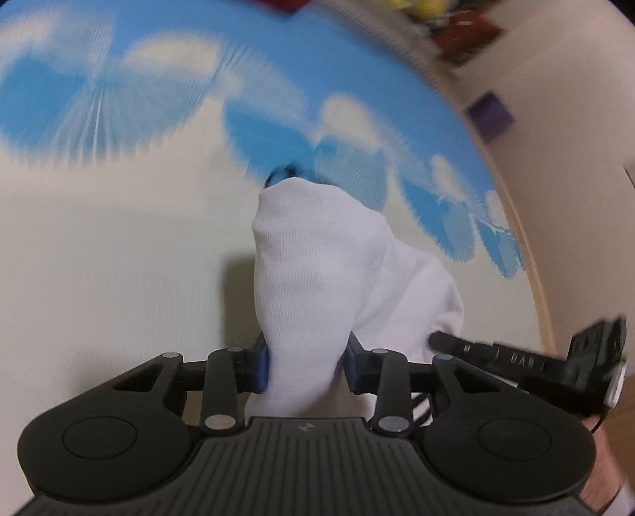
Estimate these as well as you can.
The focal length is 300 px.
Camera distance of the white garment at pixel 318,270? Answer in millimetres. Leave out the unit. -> 128
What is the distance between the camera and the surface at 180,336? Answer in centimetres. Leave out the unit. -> 16.9
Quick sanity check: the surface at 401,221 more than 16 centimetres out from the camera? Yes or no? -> Yes
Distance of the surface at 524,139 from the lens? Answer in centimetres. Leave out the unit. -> 98.1
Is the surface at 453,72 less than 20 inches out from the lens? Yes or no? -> No
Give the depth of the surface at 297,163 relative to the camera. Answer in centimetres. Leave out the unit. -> 31.0
